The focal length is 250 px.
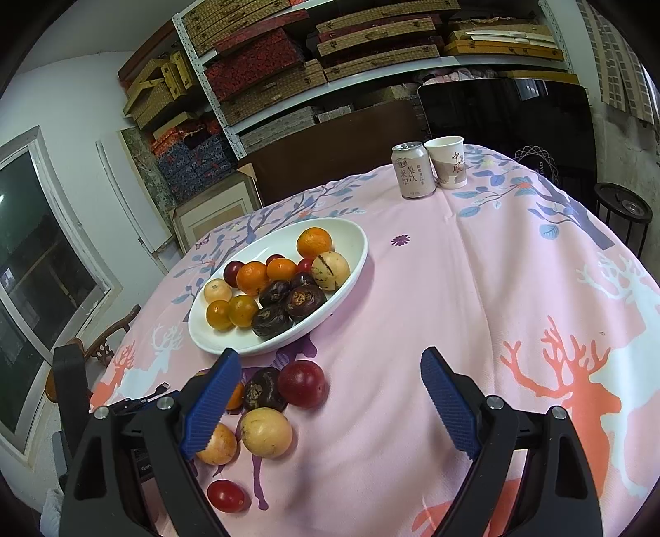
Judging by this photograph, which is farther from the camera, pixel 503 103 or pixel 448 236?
pixel 503 103

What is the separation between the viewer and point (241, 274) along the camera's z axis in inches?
12.37

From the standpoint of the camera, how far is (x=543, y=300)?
16.0 centimetres

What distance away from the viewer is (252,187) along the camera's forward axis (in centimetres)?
116.5

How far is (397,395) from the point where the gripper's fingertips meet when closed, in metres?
0.081

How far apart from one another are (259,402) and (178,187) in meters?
1.646

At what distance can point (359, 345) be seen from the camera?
22.4 cm

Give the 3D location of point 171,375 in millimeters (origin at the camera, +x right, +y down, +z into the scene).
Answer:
(-221, 128, 282)

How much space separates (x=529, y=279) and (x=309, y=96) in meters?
1.162

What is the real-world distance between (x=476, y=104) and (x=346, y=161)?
653 mm

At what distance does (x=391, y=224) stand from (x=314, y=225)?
0.118 m

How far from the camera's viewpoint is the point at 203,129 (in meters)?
1.269

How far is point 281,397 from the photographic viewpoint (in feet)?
0.631

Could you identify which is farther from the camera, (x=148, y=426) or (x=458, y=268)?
(x=458, y=268)

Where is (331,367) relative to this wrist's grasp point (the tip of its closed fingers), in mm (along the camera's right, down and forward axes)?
(-2, 38, 87)

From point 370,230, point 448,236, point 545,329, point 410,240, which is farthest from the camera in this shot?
point 370,230

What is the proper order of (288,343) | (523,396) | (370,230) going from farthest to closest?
(370,230) > (288,343) > (523,396)

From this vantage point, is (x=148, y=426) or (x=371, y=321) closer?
(x=148, y=426)

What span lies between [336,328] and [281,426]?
0.115 m

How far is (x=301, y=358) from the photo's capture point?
233 millimetres

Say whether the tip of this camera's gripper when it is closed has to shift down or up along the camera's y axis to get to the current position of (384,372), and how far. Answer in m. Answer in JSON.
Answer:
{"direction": "down", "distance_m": 0.036}

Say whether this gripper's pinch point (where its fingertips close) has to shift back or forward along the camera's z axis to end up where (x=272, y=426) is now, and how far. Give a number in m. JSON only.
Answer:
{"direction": "forward", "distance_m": 0.027}

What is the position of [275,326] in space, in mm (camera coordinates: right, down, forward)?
(-55, 44, 243)

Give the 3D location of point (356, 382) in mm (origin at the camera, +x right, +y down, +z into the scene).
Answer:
(20, 81, 195)

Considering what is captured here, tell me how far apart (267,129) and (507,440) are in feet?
4.466

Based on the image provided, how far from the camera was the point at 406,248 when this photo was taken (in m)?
0.308

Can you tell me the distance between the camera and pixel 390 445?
145 millimetres
